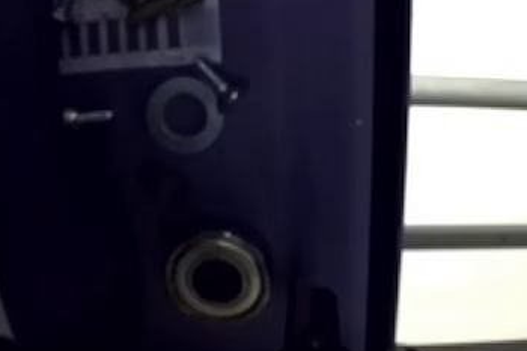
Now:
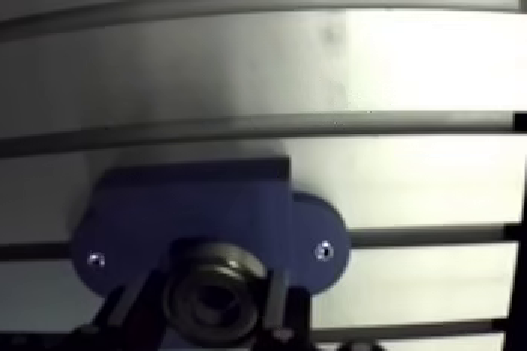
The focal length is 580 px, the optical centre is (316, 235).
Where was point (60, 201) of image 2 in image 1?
out of view
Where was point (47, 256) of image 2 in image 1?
out of view
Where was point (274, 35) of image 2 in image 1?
out of view
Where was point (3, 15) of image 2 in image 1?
out of view
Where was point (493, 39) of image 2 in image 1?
out of view
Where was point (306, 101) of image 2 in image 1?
out of view
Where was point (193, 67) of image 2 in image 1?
out of view
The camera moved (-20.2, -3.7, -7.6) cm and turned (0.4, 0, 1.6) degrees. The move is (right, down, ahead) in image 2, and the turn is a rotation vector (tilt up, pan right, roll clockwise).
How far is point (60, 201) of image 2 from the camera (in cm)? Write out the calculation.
Match in image 1: out of view, so can't triangulate
Estimated depth ≈ 23.1 cm
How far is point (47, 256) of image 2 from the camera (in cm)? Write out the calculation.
Match in image 1: out of view, so can't triangulate
Estimated depth ≈ 24.5 cm
